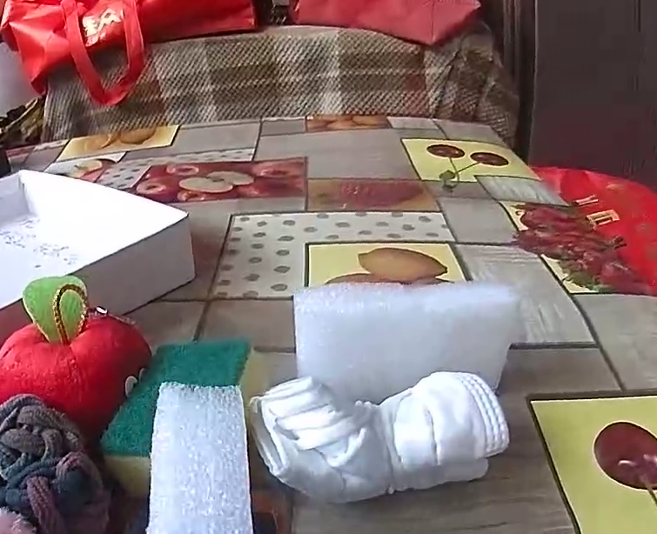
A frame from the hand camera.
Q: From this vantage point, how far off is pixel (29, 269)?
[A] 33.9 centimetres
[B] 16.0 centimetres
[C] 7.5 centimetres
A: A
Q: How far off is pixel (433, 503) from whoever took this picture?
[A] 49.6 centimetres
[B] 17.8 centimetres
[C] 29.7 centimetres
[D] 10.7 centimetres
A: B
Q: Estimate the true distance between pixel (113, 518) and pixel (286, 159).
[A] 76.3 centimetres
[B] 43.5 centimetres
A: B
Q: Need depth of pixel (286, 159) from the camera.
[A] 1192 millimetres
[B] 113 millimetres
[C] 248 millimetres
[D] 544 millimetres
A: D
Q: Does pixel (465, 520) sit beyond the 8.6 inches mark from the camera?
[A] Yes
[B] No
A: B
